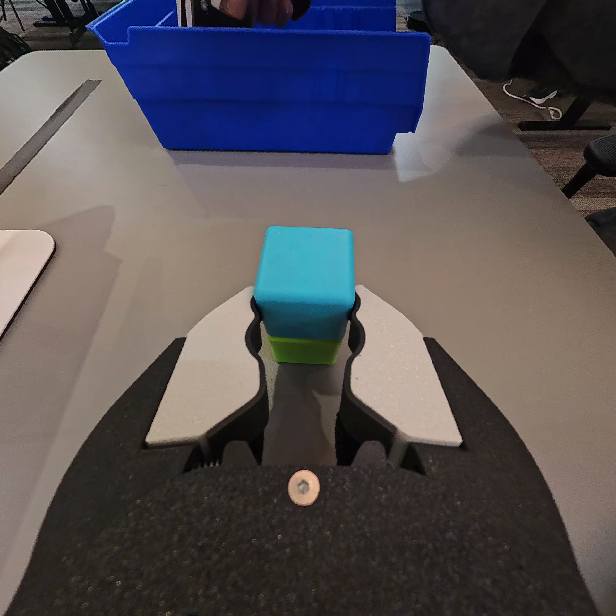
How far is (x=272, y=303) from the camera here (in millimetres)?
107

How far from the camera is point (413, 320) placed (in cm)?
19.1

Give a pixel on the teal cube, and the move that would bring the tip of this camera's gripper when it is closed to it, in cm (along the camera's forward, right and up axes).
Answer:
(304, 283), offset (-3.7, 0.0, 0.1)

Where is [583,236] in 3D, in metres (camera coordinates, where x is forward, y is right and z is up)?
(0.233, 0.249, 0.064)

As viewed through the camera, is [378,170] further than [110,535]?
Yes

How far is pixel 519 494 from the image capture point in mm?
52

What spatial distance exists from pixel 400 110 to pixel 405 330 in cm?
26.5

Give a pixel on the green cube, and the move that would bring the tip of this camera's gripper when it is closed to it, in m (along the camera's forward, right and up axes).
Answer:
(305, 350), offset (0.006, 0.000, -0.034)

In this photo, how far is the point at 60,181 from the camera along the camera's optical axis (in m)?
0.277

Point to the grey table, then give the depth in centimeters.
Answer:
(450, 250), 22.6 centimeters

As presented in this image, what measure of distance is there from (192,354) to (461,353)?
172 millimetres

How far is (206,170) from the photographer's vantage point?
0.937 ft

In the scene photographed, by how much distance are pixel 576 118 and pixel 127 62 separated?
252.2 centimetres

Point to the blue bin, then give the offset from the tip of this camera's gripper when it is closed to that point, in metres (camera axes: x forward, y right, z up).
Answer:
(276, 100), offset (0.109, -0.029, 0.194)

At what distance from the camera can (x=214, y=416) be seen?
6.6 cm

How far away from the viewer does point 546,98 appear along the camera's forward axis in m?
1.829

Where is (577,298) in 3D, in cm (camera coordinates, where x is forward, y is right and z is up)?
(20.0, 20.9, 0.7)

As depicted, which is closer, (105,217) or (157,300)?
(157,300)

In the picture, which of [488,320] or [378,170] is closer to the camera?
[488,320]

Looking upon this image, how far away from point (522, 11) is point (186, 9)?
29.6cm

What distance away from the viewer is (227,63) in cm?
22.7
